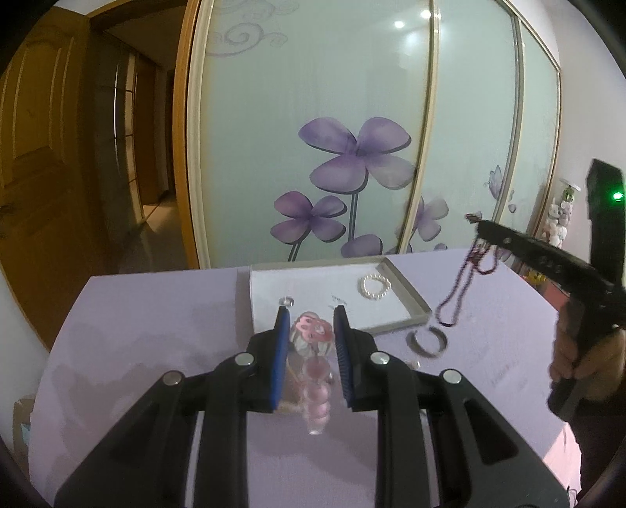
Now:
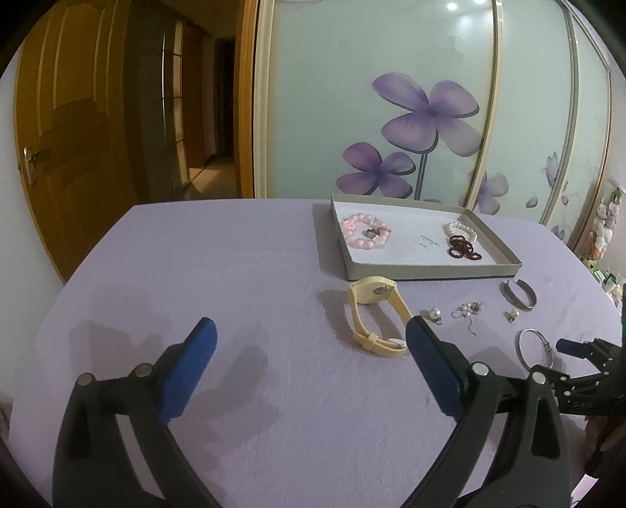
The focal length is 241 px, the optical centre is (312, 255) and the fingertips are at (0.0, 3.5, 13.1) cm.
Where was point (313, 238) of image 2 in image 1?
[233, 311]
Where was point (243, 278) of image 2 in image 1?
[176, 351]
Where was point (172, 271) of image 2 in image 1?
[125, 346]
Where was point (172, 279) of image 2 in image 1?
[125, 353]
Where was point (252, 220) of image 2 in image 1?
[184, 292]
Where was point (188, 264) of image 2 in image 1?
[136, 340]
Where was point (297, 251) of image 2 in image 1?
[218, 325]
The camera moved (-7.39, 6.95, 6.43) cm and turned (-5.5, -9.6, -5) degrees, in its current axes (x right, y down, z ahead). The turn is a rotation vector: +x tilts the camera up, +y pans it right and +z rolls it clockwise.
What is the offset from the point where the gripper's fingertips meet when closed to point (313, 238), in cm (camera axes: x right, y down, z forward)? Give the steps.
Match in image 1: (233, 311)
Lens distortion: too large to triangulate
Depth by eye ≈ 33.2 cm
Right of the camera = (x - centre x) × depth / focal length = (313 - 312) × 33.2 / 241 = 0.1 cm
Down from the camera = (y - centre y) × depth / focal length = (238 - 255) × 33.2 / 241 = -2.3 cm
From the fingertips = (right, down, depth) - fingertips = (0.1, -2.3, 33.2) - (0.0, 3.5, 13.1) = (0.1, -5.8, 20.1) cm
Between the fingers? no
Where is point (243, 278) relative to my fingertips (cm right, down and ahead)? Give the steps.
Match in image 1: (176, 351)
Lens distortion: too large to triangulate
Depth by eye ≈ 26.0 cm
Right of the camera ≈ -7.6 cm
Down from the camera ≈ 2.5 cm
From the fingertips = (right, down, depth) - fingertips = (-7.6, 2.5, 26.0) - (0.0, 3.5, 13.1) = (-7.6, -1.0, 12.9) cm
Between the fingers? no
